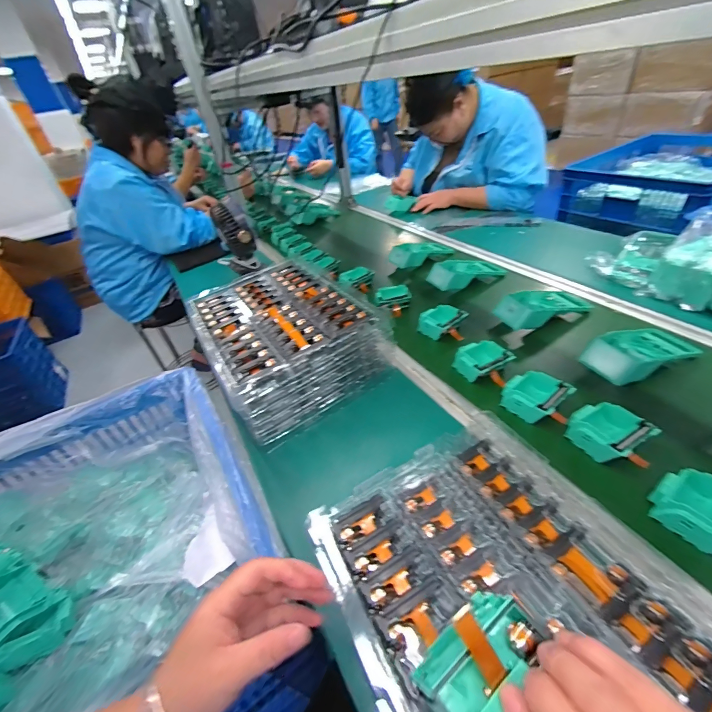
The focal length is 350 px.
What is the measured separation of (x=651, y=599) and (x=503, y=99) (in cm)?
148.4

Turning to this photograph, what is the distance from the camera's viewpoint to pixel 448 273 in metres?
0.854

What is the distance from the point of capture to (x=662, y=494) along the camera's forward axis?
0.406 meters

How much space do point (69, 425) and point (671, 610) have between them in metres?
0.815

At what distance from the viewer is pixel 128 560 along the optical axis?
0.518 metres

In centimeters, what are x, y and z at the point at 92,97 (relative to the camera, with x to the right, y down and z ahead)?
(-92.2, -90.2, 122.7)

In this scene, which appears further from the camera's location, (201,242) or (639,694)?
(201,242)

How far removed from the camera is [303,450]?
590 mm

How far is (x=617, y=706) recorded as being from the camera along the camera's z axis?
5.83 inches

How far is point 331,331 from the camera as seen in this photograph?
56.8 cm

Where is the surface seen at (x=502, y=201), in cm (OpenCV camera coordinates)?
(52.1, -54.8, 124.7)

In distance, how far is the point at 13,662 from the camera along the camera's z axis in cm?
41.9

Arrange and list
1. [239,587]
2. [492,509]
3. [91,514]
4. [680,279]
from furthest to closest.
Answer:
[680,279]
[91,514]
[492,509]
[239,587]

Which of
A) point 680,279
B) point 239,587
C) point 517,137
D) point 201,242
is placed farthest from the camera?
point 201,242

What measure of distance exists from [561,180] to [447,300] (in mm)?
1032

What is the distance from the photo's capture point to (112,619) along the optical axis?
1.509ft

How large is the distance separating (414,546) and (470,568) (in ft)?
0.210

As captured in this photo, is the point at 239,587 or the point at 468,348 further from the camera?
the point at 468,348

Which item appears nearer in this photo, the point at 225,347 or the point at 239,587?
the point at 239,587

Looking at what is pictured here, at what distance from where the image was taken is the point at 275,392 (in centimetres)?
53.1

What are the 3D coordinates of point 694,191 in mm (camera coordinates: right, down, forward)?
(1139, -555, 1182)

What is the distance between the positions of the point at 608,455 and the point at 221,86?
4.633 feet

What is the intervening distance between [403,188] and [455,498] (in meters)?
1.274
